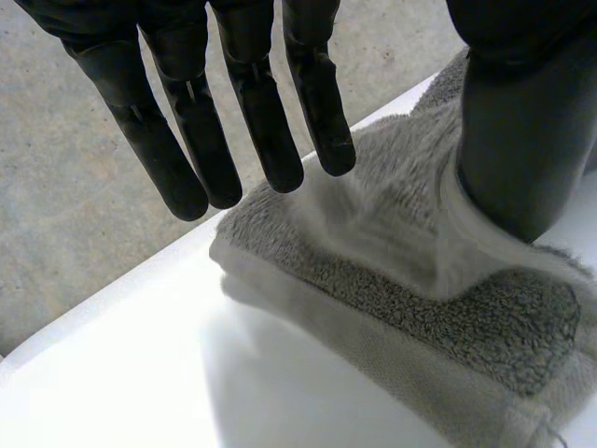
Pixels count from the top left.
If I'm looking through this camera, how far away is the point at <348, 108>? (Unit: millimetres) Roughly 658mm.
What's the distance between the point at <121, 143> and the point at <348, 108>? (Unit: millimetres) roughly 381mm
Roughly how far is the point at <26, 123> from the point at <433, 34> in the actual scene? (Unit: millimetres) Approximately 702mm.
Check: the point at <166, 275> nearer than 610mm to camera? Yes.
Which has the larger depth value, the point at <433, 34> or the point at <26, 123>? The point at <433, 34> is the farther one.
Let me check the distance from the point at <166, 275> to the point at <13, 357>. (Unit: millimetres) It comes to 247mm.
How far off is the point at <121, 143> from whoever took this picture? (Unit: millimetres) Depth: 532mm.
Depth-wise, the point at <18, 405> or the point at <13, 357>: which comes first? The point at <18, 405> is in front.
